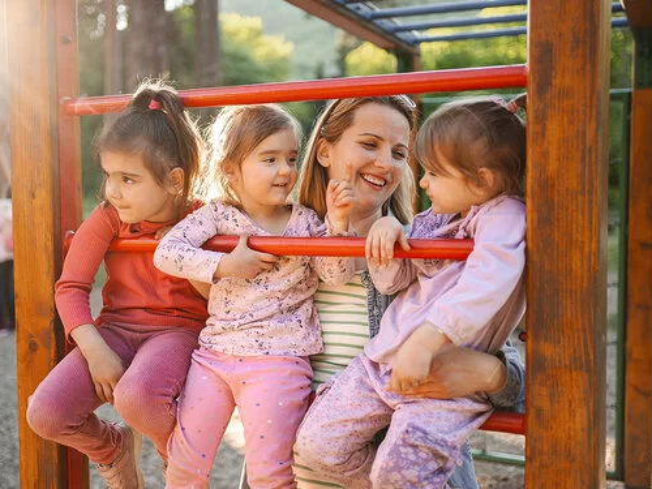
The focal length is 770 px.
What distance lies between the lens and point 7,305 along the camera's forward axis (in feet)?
22.0

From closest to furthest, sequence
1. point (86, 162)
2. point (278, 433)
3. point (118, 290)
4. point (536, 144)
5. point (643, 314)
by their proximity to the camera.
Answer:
1. point (536, 144)
2. point (278, 433)
3. point (118, 290)
4. point (643, 314)
5. point (86, 162)

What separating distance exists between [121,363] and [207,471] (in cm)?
32

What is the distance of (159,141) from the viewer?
1.80 meters

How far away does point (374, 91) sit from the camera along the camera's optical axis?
1477 mm

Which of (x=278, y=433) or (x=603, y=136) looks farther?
(x=278, y=433)

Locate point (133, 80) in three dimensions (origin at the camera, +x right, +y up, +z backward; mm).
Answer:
(-2214, 1891, -8831)

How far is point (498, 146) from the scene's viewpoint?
4.90ft

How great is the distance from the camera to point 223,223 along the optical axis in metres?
1.82

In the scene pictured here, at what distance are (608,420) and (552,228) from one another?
340 centimetres

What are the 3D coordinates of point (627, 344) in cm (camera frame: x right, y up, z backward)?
(122, -41, -317)

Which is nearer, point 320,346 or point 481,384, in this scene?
point 481,384

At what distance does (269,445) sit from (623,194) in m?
2.13

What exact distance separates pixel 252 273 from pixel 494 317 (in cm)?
50

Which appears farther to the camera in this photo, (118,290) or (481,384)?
(118,290)

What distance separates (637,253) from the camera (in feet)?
10.3

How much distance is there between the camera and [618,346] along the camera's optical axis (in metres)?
3.21

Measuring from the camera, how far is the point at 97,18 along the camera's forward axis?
23.2 metres

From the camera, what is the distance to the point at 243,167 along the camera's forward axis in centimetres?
181

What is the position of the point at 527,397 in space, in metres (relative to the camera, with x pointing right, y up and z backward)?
(0.35, -0.27, -1.36)

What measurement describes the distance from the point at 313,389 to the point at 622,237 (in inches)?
76.9

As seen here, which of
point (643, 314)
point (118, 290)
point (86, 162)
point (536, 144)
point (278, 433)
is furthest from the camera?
point (86, 162)

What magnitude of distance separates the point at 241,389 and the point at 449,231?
0.56 metres
